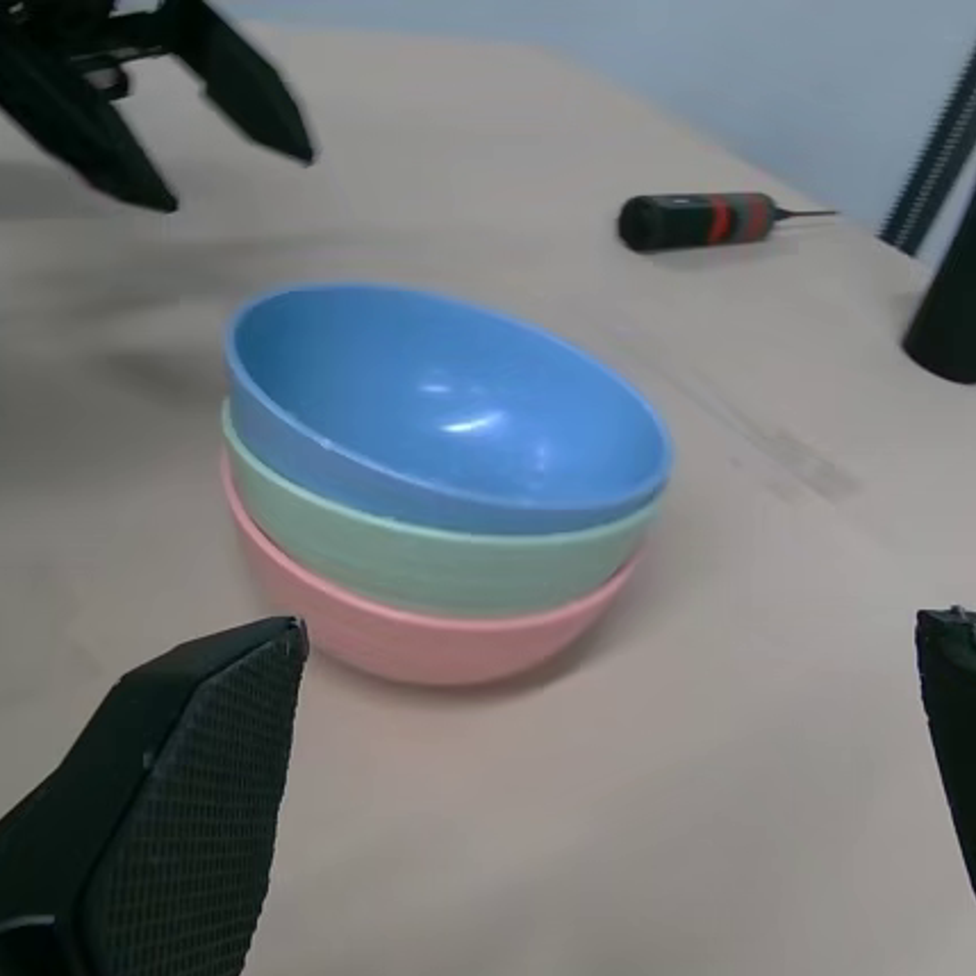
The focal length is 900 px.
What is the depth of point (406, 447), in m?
0.33
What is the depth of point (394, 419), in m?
0.33
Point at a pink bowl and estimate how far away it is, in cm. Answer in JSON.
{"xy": [403, 647], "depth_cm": 25.4}
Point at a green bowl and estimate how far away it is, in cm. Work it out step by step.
Pixel: (410, 567)
Edges: (236, 489), (614, 573)
Size in the image = √((614 − 236)² + (573 − 489)²) = 387 px
Physical size ≈ 11.2 cm
Distance = focal length × physical size / size in the image = 900 × 11.2 / 387 = 26.0 cm
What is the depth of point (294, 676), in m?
0.10
